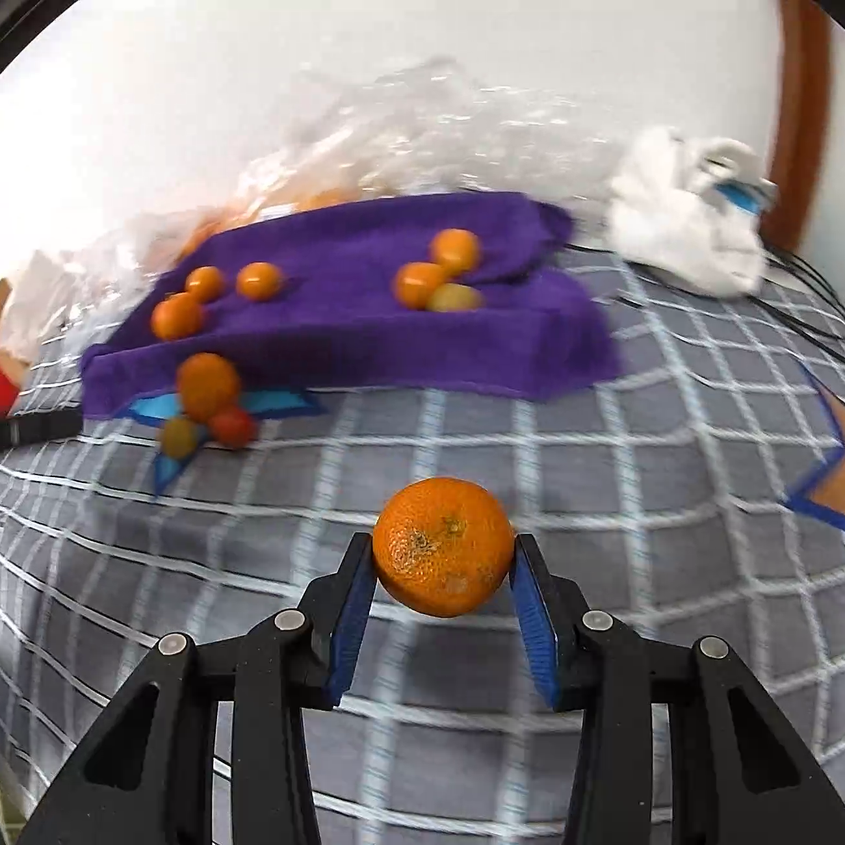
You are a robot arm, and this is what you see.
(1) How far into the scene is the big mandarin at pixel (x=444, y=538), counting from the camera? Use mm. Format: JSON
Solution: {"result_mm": 102}
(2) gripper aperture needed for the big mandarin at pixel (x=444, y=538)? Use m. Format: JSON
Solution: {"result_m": 0.04}
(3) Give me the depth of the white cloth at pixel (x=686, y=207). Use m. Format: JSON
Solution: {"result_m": 0.20}
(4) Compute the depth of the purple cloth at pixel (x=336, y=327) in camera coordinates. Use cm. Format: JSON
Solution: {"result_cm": 19}
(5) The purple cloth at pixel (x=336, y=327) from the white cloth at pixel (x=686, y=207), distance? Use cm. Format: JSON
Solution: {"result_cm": 25}
